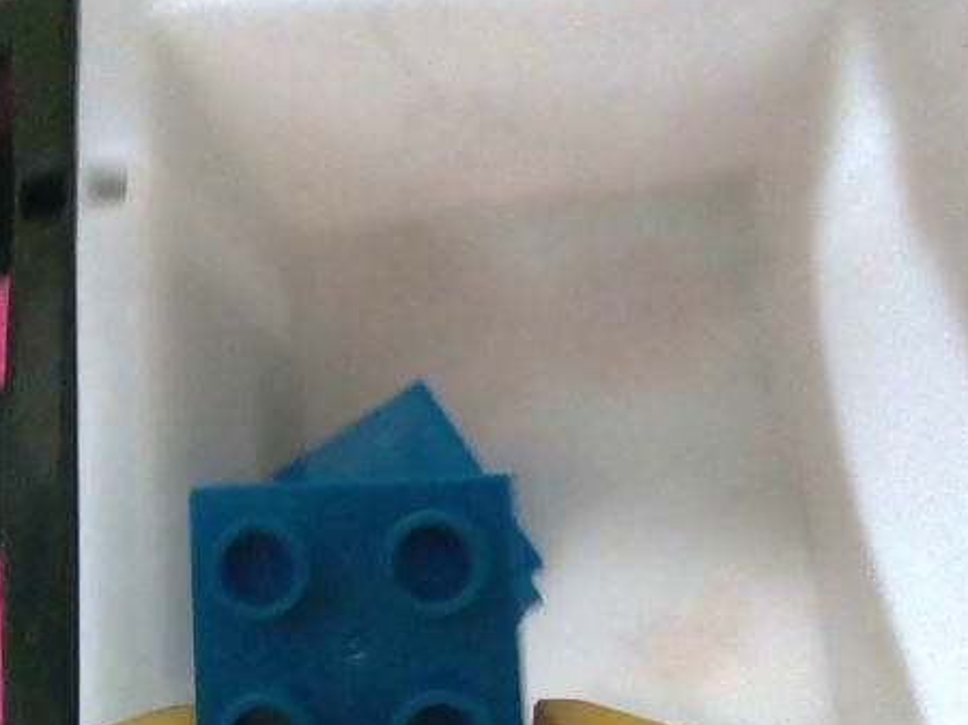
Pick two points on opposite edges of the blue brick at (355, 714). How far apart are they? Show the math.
Actual size ≈ 3.0 cm
Edge pixels: (199, 720), (522, 708)
Apparent size = √((522 - 199)² + (720 - 708)²) = 323 px
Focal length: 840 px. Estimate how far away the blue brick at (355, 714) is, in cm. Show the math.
Depth = focal length · actual size / apparent size = 840 · 3.0 / 323 = 7.8 cm
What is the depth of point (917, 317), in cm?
11.8
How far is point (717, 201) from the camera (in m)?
0.17
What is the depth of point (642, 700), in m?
0.16
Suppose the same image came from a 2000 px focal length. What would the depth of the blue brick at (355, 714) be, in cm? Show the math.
Depth = focal length · actual size / apparent size = 2000 · 3.0 / 323 = 18.6 cm
